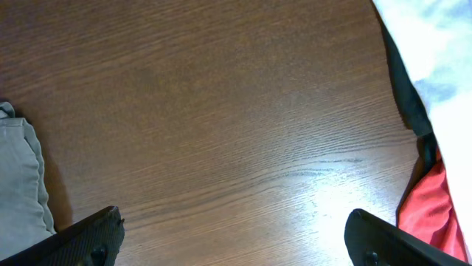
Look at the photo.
**Question:** Estimate the sideways and vertical offset of the white cloth at 428,24 from the gripper's line of sight. (Unit: millimeters) Just the number. Positive means right and down.
**Answer:** (182, -70)

**Question:** How far should the end effector advance along its axis to be level with the white cloth at 428,24, in millimeters? Just the number.
**Answer:** 174

